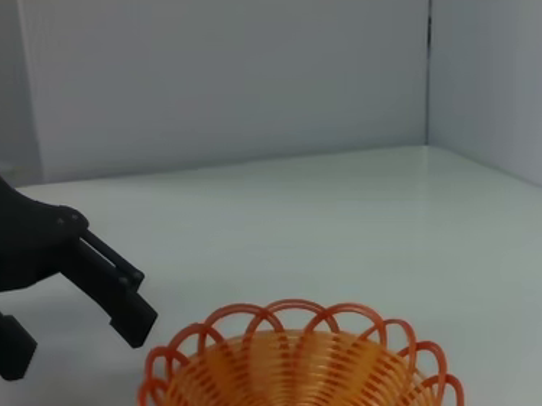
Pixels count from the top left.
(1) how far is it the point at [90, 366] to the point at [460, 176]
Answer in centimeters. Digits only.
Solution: 45.5
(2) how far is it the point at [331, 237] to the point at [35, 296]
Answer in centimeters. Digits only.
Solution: 21.8
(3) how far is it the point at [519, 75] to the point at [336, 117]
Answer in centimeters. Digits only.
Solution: 20.8
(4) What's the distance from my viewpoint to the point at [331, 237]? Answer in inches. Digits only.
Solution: 26.1
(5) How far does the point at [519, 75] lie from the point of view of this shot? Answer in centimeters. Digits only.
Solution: 77.8
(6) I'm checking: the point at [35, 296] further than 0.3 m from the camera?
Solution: Yep.
